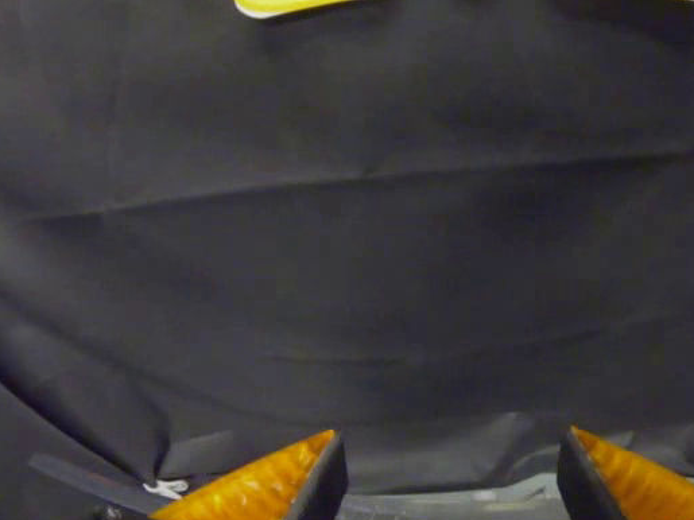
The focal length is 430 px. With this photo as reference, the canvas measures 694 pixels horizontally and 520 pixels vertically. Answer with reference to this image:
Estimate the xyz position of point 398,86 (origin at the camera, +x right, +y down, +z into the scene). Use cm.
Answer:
(3.1, -14.5, 29.4)

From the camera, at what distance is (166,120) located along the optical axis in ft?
1.081

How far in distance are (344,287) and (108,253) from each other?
0.926ft

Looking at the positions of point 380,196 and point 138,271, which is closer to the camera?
point 380,196

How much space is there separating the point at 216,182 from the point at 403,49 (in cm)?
20.1

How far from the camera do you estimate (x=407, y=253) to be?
0.406 meters

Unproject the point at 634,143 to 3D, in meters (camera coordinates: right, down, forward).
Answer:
(0.234, -0.118, 0.296)

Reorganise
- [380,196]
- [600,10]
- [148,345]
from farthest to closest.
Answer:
[148,345]
[380,196]
[600,10]

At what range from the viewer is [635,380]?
534mm

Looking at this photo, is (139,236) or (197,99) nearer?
(197,99)

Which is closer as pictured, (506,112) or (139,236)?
(506,112)

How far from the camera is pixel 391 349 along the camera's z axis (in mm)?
520

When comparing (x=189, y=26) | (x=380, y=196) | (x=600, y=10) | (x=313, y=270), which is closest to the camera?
(x=600, y=10)

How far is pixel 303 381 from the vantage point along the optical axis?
0.601 m

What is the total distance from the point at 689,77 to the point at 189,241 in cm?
49.0

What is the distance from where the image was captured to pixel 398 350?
52.1 cm

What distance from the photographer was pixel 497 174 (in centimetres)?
33.6

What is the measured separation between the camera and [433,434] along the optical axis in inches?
27.14

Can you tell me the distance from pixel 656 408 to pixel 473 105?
683mm

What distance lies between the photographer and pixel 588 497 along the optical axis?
0.095 metres

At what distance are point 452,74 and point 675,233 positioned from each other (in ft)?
0.982

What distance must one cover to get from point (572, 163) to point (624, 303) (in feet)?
0.761

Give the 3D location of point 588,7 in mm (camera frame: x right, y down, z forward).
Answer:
(154, -213, 223)
